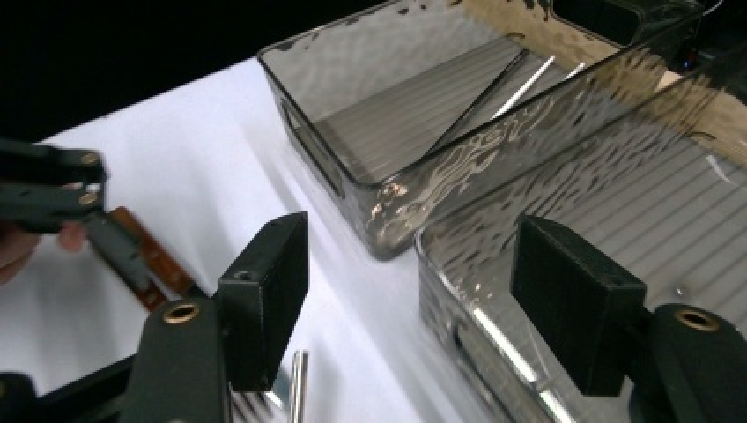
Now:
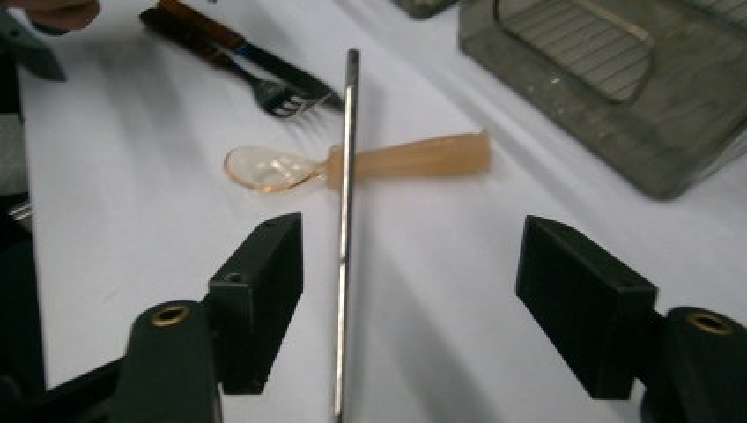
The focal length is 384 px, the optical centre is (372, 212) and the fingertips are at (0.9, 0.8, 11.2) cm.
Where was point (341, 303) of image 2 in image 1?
out of view
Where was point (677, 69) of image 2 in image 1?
out of view
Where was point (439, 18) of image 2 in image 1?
[400, 261]
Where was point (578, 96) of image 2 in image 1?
out of view
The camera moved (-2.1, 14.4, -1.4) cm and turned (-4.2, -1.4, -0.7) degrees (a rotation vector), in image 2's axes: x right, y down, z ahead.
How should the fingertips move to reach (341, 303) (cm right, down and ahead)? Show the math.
Match in image 1: out of view, so can't triangulate
Depth by eye ≈ 16.0 cm
Right of the camera = (x − centre x) × depth ÷ focal length = (341 − 372) × 16.0 ÷ 384 = -1.3 cm
Down from the camera = (y − centre y) × depth ÷ focal length = (303 − 212) × 16.0 ÷ 384 = 3.8 cm
Offset = (right, down, depth) − fingertips = (-1.3, 3.8, 16.0) − (0.9, 0.8, 11.2) = (-2.2, 3.0, 4.8) cm
Between the fingers? no
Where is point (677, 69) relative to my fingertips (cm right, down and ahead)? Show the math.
Match in image 1: out of view, so can't triangulate
Depth by eye ≈ 13.1 cm
Right of the camera = (x − centre x) × depth ÷ focal length = (677 − 372) × 13.1 ÷ 384 = 10.4 cm
Down from the camera = (y − centre y) × depth ÷ focal length = (69 − 212) × 13.1 ÷ 384 = -4.9 cm
Offset = (right, down, depth) − fingertips = (10.4, -4.9, 13.1) − (0.9, 0.8, 11.2) = (9.5, -5.7, 1.9) cm
Between the fingers? no
